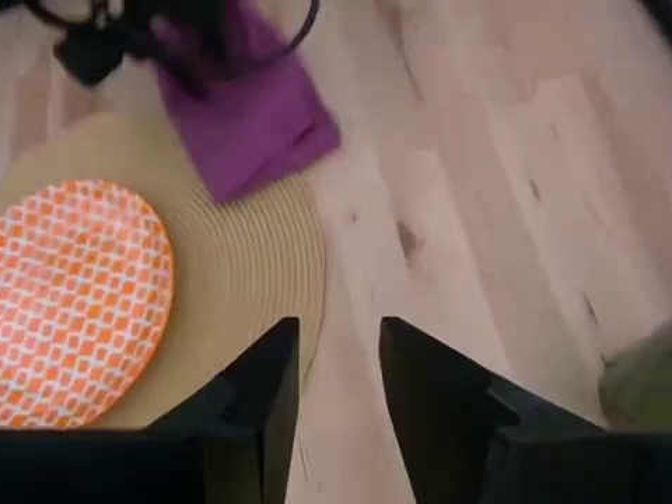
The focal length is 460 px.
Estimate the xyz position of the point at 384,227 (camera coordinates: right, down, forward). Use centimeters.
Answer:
(3.5, -1.8, 34.3)

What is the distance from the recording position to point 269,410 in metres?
0.061

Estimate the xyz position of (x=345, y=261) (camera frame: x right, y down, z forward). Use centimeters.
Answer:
(0.6, 0.7, 33.9)

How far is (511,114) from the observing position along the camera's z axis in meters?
0.363

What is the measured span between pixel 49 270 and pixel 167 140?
15.3 centimetres

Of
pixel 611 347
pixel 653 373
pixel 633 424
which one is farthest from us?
pixel 611 347

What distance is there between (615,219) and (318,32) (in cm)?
29.1

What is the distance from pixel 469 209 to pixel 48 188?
1.167 ft

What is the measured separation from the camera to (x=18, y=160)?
0.422m

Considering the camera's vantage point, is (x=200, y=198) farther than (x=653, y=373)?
Yes

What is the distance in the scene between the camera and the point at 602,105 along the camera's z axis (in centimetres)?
35.5

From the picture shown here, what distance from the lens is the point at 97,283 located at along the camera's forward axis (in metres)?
0.354

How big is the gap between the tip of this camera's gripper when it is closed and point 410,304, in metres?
0.218

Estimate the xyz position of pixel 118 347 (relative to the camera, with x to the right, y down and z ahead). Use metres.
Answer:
(-0.166, 0.073, 0.330)

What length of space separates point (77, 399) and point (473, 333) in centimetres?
28.8

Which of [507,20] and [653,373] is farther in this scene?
[507,20]

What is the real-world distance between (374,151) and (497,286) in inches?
5.48

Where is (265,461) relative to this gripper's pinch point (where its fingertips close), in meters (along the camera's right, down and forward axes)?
(-0.009, 0.008, -0.052)

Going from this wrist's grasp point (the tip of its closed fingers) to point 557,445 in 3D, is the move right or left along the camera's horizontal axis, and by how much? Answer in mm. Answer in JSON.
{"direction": "right", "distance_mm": 22}

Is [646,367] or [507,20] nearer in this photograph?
[646,367]

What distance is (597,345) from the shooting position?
11.63 inches

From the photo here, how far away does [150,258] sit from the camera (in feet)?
1.150

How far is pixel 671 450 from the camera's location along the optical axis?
0.036m

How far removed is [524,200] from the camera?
1.103 ft

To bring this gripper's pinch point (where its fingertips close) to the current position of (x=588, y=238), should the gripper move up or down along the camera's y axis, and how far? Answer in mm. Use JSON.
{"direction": "up", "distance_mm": 28}

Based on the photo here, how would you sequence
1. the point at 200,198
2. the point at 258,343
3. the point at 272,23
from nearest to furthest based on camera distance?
1. the point at 258,343
2. the point at 200,198
3. the point at 272,23

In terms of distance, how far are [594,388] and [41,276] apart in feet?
1.372
